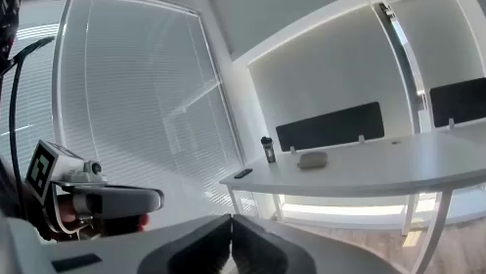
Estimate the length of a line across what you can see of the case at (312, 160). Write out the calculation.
Physical size ≈ 16.1 cm
Edges: (298, 160), (327, 160)
Size in the image = 327 - 298 = 29 px
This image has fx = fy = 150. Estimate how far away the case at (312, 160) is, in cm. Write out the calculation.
Depth = focal length × physical size / size in the image = 150 × 16.1 / 29 = 83.3 cm
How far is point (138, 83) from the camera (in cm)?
84.6
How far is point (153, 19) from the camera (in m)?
0.953
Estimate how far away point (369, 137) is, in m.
0.800
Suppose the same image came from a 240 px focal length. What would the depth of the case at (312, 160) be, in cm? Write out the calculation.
Depth = focal length × physical size / size in the image = 240 × 16.1 / 29 = 133.2 cm
